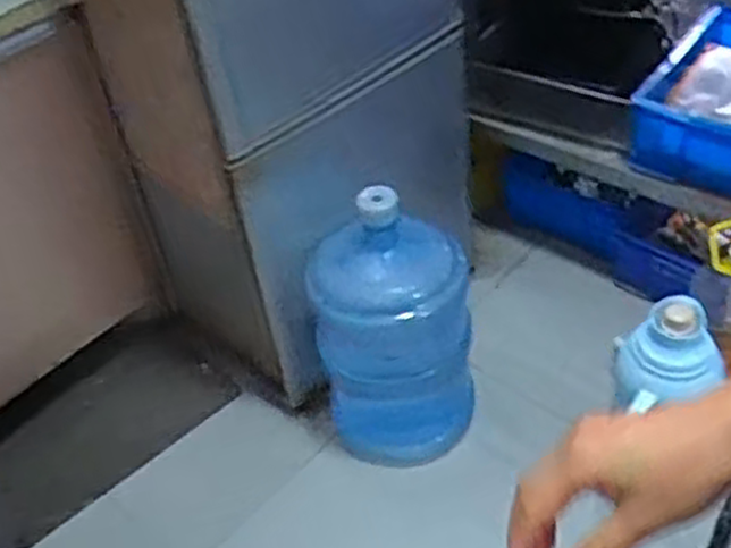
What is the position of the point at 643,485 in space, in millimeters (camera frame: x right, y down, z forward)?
(129, 98, 417)

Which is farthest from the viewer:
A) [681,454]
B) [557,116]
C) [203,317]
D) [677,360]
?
[203,317]

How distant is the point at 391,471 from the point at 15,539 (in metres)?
0.624

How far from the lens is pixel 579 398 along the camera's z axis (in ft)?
5.192

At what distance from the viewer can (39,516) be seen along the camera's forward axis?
5.049ft

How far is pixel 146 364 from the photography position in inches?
65.44

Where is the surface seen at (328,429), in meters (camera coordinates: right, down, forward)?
(-0.061, 0.258, 1.504)

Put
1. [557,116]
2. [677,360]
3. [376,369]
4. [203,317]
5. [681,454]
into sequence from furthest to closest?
[203,317] → [557,116] → [376,369] → [677,360] → [681,454]

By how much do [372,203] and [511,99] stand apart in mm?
457

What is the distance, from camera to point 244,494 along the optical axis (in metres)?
1.460

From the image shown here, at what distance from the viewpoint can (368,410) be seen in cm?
144.0

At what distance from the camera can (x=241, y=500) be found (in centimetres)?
145.5

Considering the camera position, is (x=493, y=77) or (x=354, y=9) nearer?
(x=354, y=9)

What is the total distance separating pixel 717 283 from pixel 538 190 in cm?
54.2

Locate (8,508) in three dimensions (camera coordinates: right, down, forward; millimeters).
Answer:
(-591, 388, 1527)

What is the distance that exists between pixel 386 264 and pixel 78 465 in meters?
0.691

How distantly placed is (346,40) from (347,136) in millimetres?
179

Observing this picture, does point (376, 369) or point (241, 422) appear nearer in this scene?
point (376, 369)

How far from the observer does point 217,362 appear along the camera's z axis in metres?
1.720

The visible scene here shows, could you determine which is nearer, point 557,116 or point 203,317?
point 557,116

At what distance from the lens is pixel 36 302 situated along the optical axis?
1.604 meters

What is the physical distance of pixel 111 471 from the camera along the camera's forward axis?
1.601 metres

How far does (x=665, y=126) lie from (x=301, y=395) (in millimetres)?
769
